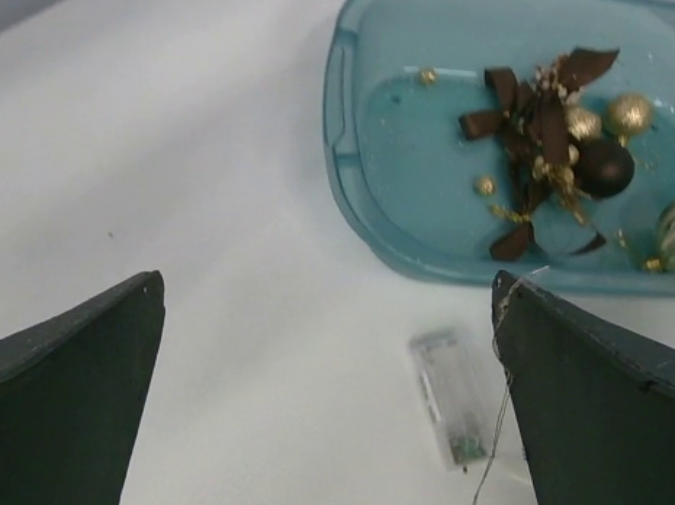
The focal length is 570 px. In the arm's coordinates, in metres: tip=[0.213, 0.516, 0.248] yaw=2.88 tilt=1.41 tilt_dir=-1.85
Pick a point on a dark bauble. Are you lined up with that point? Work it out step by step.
Dark bauble: pixel (606, 167)
Where the gripper would land if lowered straight down: (287, 433)
Error right in the image ≈ 0.229 m
Error up in the image ≈ 0.185 m
Image right, in the arm's axes = (cos(yaw), sin(yaw)) = (cos(2.88), sin(2.88)) = (-0.966, 0.259)
Image up, in the arm's axes = (-sin(yaw), cos(yaw)) = (-0.259, -0.966)
Move = error right · image right + error up · image up = 0.229 · (-0.966, 0.259) + 0.185 · (-0.259, -0.966) = (-0.269, -0.119) m
New position = tip + move = (0.213, 0.516) + (-0.269, -0.119) = (-0.056, 0.397) m
Length of the move = √((-0.269)² + (-0.119)²) = 0.294 m
Lined up (within 0.02 m)? 0.294 ≥ 0.02, so no
